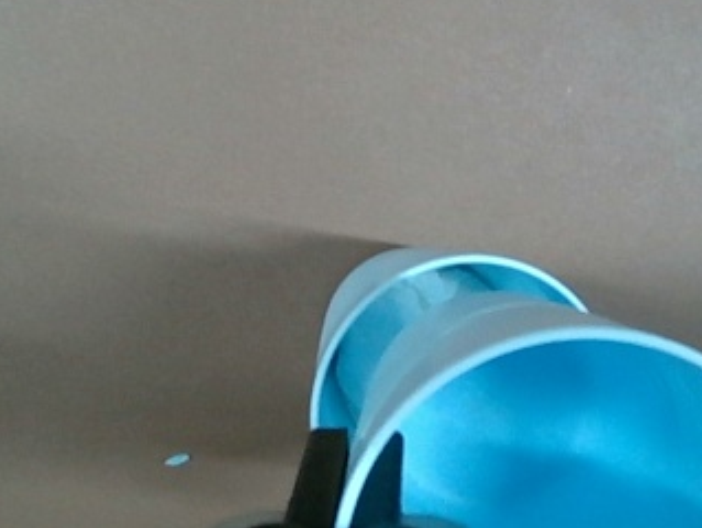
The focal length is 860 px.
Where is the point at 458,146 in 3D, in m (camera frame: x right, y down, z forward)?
(0.036, -0.039, 0.279)

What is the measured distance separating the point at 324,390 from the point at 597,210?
11.5 centimetres

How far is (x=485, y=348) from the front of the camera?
138 mm

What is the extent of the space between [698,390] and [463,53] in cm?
15.0

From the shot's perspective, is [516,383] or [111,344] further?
[111,344]

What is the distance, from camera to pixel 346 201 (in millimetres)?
278

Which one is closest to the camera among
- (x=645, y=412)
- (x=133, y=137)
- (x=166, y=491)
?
(x=645, y=412)

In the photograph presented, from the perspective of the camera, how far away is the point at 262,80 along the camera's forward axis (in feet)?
0.883

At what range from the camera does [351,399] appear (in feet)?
0.821

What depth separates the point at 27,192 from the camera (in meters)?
0.268

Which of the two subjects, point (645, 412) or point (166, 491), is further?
point (166, 491)

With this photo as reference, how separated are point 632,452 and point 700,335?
0.125m

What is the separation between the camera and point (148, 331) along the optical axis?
0.279 meters

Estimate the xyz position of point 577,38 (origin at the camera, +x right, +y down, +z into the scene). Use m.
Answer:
(0.076, -0.076, 0.277)

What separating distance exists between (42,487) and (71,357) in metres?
0.043

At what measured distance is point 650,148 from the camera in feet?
0.937

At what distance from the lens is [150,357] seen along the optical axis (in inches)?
11.03

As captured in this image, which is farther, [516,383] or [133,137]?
[133,137]

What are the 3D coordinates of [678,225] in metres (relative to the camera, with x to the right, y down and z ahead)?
(0.115, -0.013, 0.292)

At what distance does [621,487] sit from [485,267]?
106mm

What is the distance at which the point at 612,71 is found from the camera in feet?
0.919

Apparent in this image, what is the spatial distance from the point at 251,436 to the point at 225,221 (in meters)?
0.072

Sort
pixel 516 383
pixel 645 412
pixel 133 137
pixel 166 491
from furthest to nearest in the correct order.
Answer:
pixel 166 491 → pixel 133 137 → pixel 516 383 → pixel 645 412
